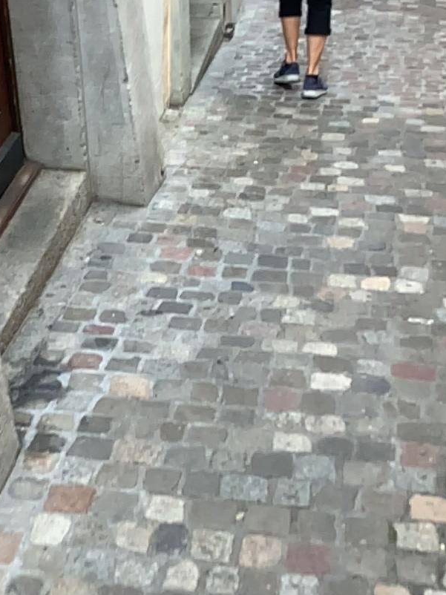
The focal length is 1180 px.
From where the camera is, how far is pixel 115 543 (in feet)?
8.11

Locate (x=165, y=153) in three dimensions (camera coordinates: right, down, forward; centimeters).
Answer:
(-23, -58, 473)

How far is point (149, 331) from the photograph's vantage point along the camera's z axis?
3342 millimetres

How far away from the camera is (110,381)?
122 inches

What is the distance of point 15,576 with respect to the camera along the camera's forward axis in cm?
236

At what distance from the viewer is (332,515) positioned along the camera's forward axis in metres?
2.58

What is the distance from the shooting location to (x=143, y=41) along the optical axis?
447 centimetres

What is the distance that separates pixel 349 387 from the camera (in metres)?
3.09

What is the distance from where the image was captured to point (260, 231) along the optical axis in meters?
4.03

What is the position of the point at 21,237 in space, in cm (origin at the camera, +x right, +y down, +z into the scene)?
(-64, -19, 368)

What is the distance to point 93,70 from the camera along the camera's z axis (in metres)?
4.00
